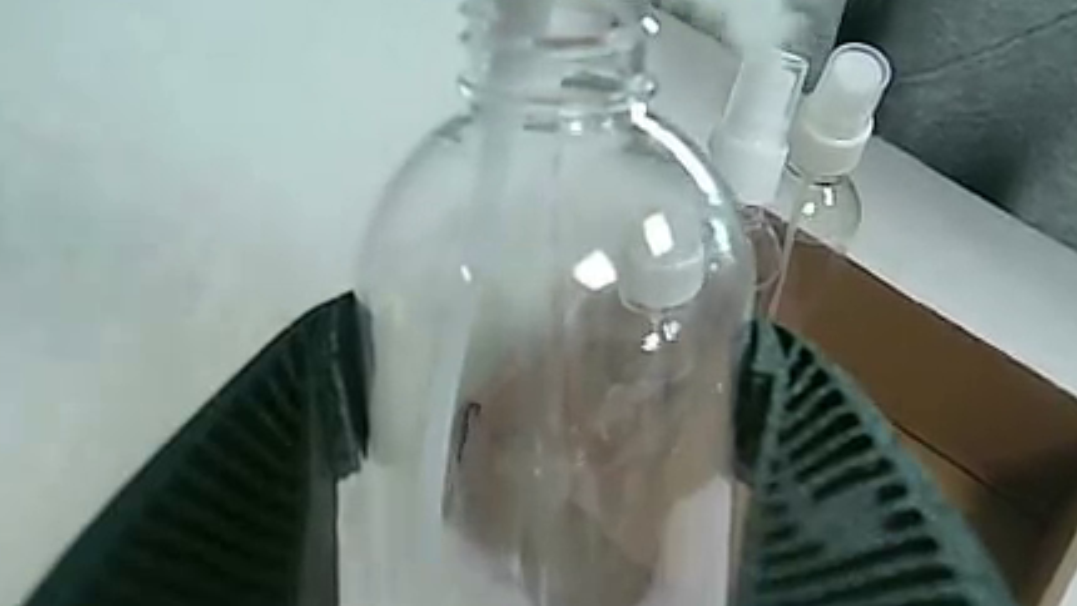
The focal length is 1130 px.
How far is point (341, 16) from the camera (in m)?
0.543
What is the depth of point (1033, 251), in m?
0.514
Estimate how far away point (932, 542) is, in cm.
9.1
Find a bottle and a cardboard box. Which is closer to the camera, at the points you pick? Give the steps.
Bottle: at (554, 286), depth ≈ 11.8 cm
Cardboard box: at (1028, 462), depth ≈ 36.7 cm
Comparison: 11.8 < 36.7
Answer: bottle
